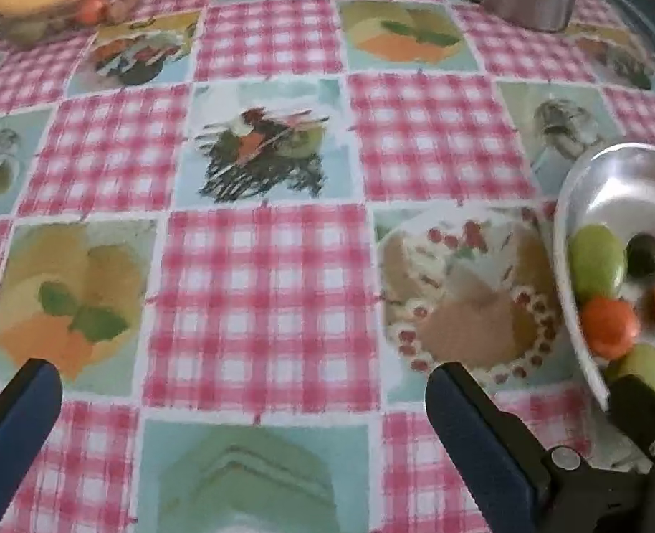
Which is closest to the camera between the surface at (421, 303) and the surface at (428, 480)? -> The surface at (428, 480).
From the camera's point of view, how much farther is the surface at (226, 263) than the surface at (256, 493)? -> Approx. 5.7 centimetres.
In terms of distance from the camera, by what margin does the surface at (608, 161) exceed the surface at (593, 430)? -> Approx. 5.4 centimetres.
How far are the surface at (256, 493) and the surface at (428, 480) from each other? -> Approx. 8.4 centimetres.
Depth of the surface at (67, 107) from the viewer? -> Approx. 30.9 centimetres.
